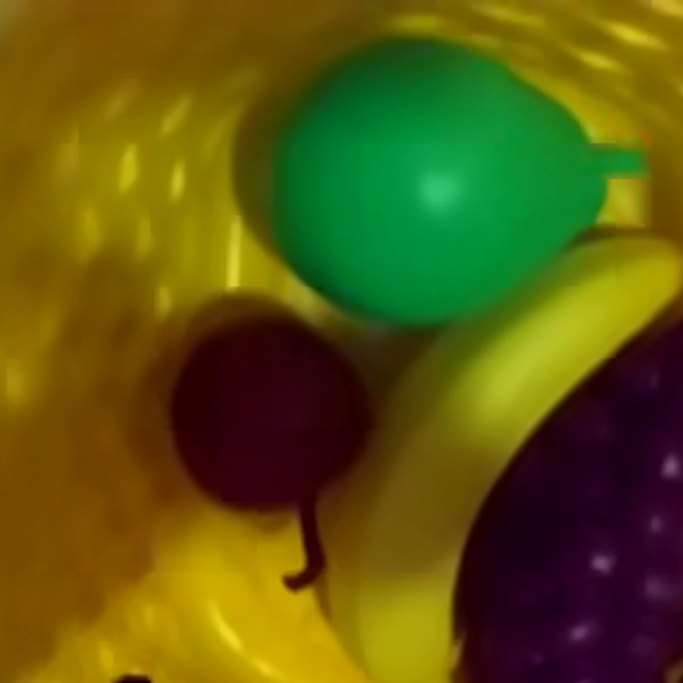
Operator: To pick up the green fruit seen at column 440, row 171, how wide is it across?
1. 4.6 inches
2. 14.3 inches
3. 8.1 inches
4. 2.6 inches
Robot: 4
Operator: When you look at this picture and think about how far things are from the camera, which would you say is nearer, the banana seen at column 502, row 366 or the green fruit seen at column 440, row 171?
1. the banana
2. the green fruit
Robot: 2
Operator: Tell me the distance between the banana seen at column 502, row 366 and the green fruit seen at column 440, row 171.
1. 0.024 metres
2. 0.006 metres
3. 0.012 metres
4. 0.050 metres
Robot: 4
